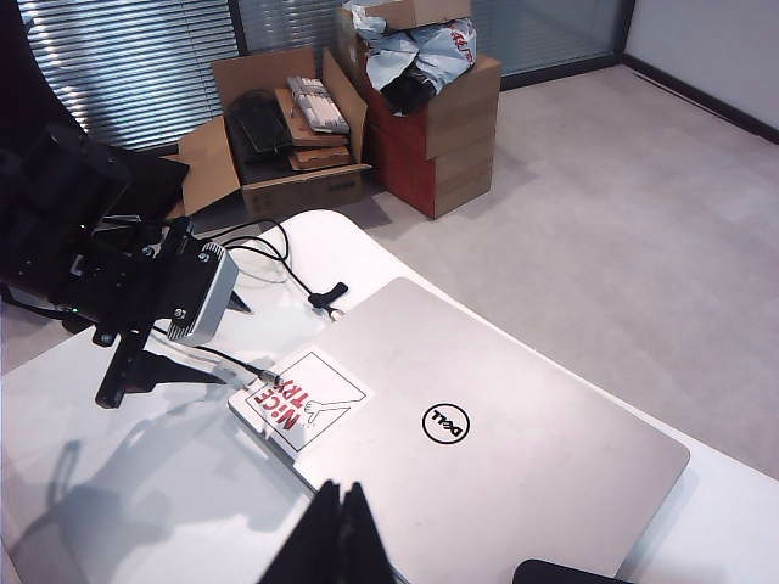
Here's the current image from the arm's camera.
<question>Is the gripper currently to the right of the silver laptop, so that it must move left?</question>
<answer>No</answer>
<question>In the direction the fingers point, how far is the silver laptop ahead of the jaws?</question>
<answer>246mm</answer>
